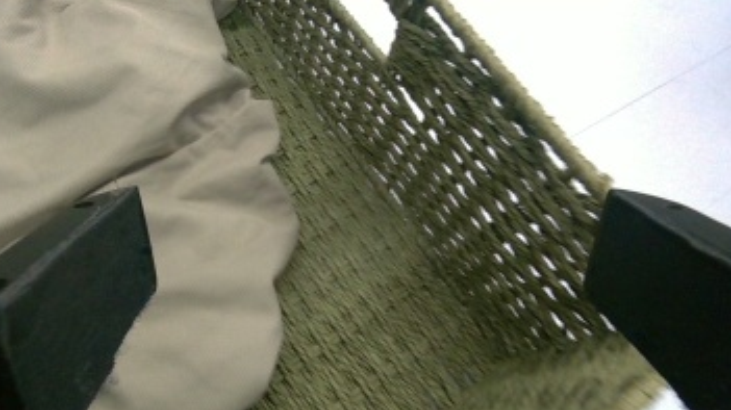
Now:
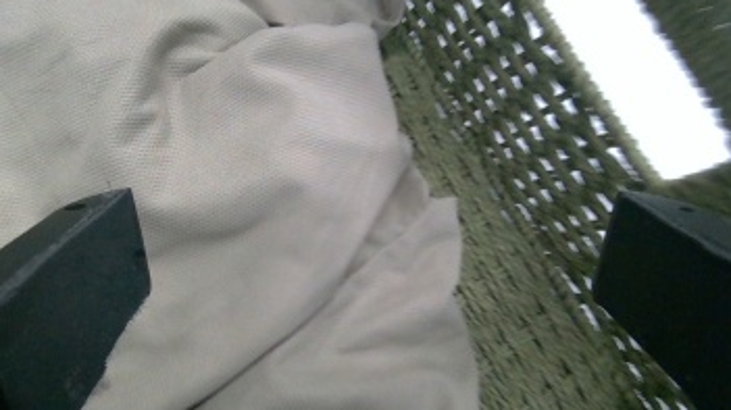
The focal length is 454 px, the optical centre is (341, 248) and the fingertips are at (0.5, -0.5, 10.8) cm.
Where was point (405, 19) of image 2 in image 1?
[247, 1]
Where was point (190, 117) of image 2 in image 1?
[62, 34]
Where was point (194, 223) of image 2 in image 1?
[58, 92]
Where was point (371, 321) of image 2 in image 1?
[203, 178]
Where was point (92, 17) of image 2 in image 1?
out of view
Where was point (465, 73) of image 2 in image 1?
[287, 30]
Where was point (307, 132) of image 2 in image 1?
[144, 39]
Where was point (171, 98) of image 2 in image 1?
[49, 24]
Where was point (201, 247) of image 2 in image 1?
[64, 111]
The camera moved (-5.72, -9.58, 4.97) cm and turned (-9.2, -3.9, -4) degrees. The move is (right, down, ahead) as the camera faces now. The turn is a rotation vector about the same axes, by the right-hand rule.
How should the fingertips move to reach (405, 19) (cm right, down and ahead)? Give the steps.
Same point in image 1: (247, 1)
Lens distortion: small
With the camera's turn undone = (247, 1) rotated by (9.2, 3.9, 4) degrees = (292, -106)
Shift in y = -106 − 19 = -125 px
Pixels from centre = -106 − 248 = -354 px
Depth = (focal length × move down − pixels from centre × move ahead) ÷ shift = (454 × (-9.58) − (-354) × 4.97) ÷ (-125) = (-4349.32 − (-1759.38)) ÷ (-125) = -2589.94 ÷ (-125) = 20.7 cm
Right of the camera = (x − centre x) × depth ÷ focal length = (405 − 341) × 20.7 ÷ 454 = 2.9 cm
Down from the camera = (y − centre y) × depth ÷ focal length = (19 − 248) × 20.7 ÷ 454 = -10.4 cm
From the fingertips = (right, down, depth) − fingertips = (2.9, -10.4, 20.7) − (0.5, -0.5, 10.8) = (2.4, -9.9, 9.9) cm
Between the fingers? no
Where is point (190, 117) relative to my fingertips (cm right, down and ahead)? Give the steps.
Same point in image 1: (62, 34)
Lens distortion: small
With the camera's turn undone = (62, 34) rotated by (9.2, 3.9, 4) degrees = (97, -72)
Shift in y = -72 − 117 = -189 px
Pixels from centre = -72 − 248 = -320 px
Depth = (focal length × move down − pixels from centre × move ahead) ÷ shift = (454 × (-9.58) − (-320) × 4.97) ÷ (-189) = (-4349.32 − (-1590.4)) ÷ (-189) = -2758.92 ÷ (-189) = 14.6 cm
Right of the camera = (x − centre x) × depth ÷ focal length = (190 − 341) × 14.6 ÷ 454 = -4.9 cm
Down from the camera = (y − centre y) × depth ÷ focal length = (117 − 248) × 14.6 ÷ 454 = -4.2 cm
From the fingertips = (right, down, depth) − fingertips = (-4.9, -4.2, 14.6) − (0.5, -0.5, 10.8) = (-5.4, -3.7, 3.8) cm
Between the fingers? no
